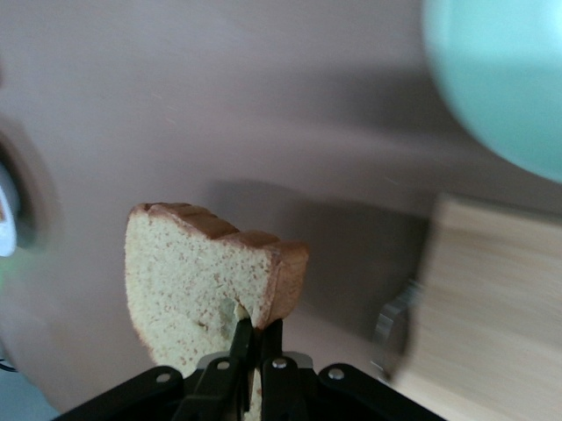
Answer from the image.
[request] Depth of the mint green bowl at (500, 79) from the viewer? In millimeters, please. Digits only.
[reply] 148
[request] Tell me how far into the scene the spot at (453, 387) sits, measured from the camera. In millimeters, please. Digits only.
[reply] 232
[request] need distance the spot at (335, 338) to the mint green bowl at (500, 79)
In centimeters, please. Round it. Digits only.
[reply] 22
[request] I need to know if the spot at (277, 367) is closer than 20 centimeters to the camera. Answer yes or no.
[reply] Yes
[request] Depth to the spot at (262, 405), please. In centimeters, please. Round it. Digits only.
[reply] 9
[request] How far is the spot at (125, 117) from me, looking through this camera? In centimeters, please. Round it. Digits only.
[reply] 32
